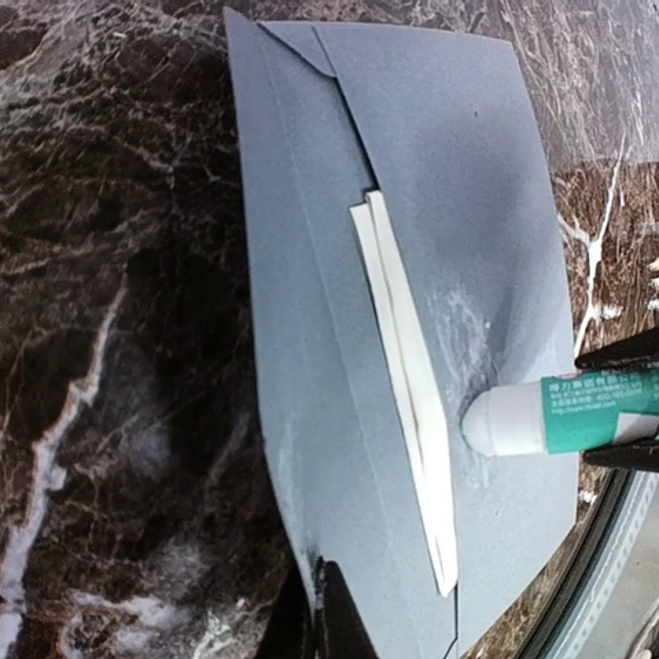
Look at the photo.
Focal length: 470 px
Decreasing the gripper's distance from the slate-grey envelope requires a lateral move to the right.
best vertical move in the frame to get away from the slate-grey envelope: down
